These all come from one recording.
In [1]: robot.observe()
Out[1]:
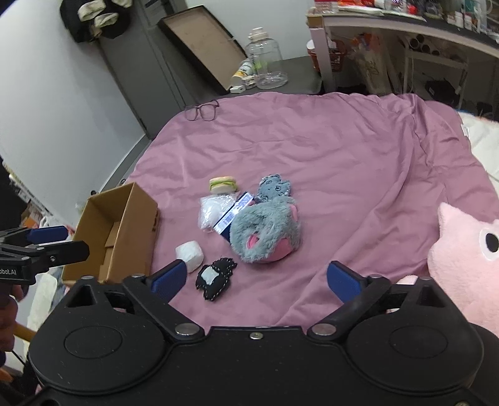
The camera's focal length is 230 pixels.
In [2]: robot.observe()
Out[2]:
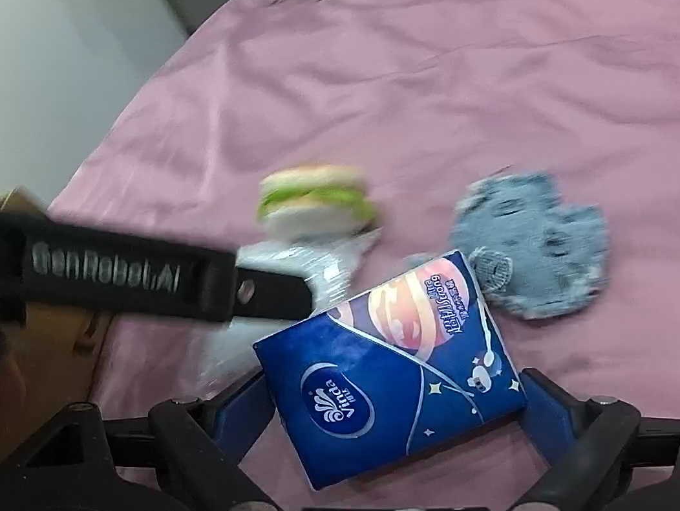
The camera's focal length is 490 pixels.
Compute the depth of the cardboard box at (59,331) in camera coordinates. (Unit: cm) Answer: Approx. 21.8 centimeters.
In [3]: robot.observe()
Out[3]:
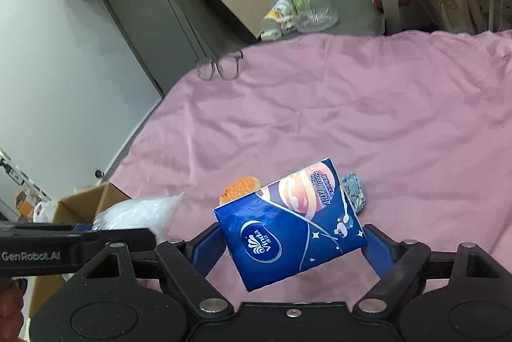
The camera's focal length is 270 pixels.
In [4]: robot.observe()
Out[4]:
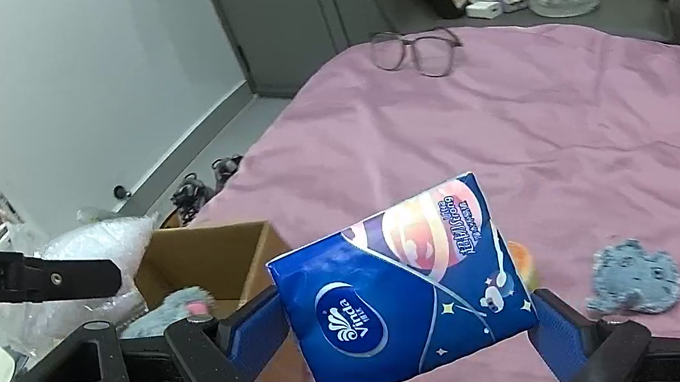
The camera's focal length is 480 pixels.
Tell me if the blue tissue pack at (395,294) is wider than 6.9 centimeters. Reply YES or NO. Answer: NO.
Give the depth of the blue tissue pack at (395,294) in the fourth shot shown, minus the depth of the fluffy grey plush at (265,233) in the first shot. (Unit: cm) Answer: -16.3 centimeters.
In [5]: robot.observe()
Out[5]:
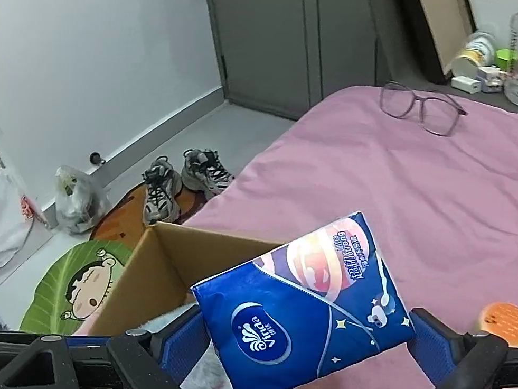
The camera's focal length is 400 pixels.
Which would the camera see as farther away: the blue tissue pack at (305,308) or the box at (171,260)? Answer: The box.
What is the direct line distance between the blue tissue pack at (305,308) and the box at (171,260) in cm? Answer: Approx. 24.4 centimeters.
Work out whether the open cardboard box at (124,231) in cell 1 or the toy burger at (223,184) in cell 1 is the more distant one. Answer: The toy burger.
